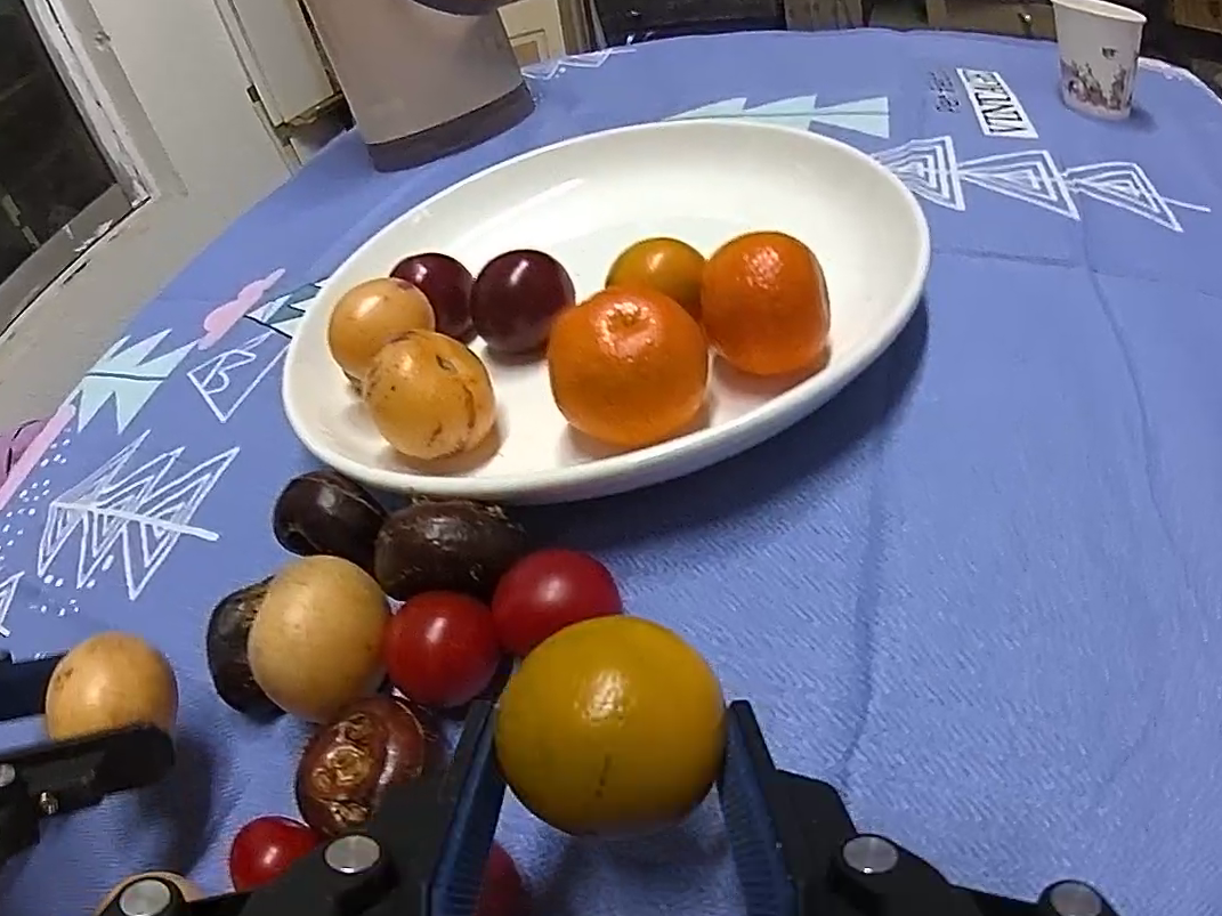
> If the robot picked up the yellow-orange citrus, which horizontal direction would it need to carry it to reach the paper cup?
Right
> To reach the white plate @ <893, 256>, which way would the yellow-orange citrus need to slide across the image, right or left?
Right
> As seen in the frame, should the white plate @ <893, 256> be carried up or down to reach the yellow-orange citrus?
Down
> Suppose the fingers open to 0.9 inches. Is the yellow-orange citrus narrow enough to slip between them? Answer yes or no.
No
